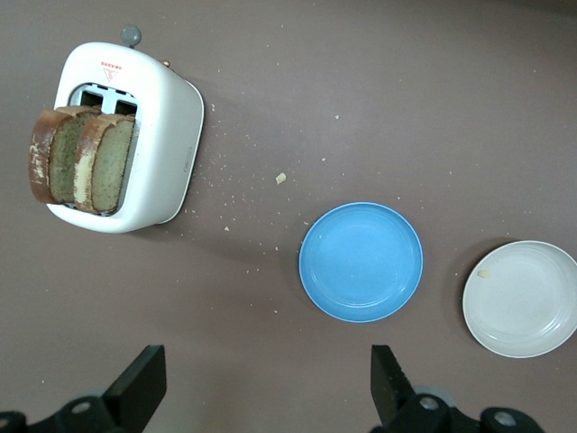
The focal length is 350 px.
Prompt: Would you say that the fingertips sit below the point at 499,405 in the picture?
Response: no

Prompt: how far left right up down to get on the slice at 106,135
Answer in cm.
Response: left: 17.8 cm / up: 13.1 cm

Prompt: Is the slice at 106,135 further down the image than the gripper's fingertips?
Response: no

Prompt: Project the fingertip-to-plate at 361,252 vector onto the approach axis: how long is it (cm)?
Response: around 41.0 cm

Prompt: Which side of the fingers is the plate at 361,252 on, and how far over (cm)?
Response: right: 12.5 cm

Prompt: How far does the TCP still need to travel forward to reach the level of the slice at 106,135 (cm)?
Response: around 20.1 cm

